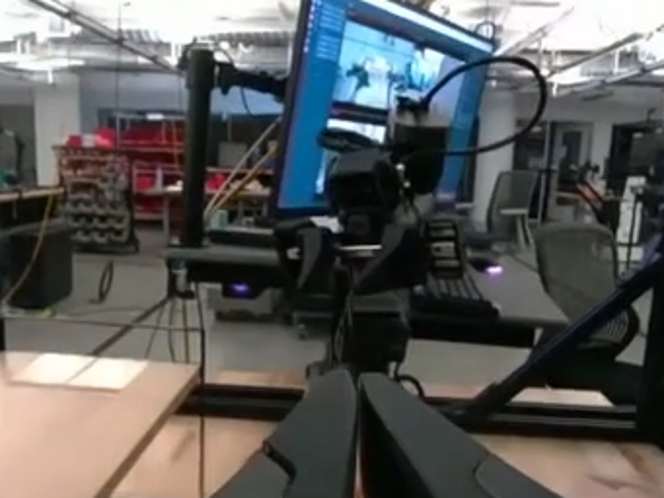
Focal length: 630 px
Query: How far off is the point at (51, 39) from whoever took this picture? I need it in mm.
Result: 4721 millimetres
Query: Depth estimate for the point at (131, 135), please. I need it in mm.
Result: 4859 millimetres
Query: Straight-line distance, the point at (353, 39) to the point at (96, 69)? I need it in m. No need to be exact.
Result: 4.19 metres
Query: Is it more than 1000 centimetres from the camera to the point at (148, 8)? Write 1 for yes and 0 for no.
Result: 0
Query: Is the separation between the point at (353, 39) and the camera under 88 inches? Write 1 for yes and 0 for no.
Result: 1
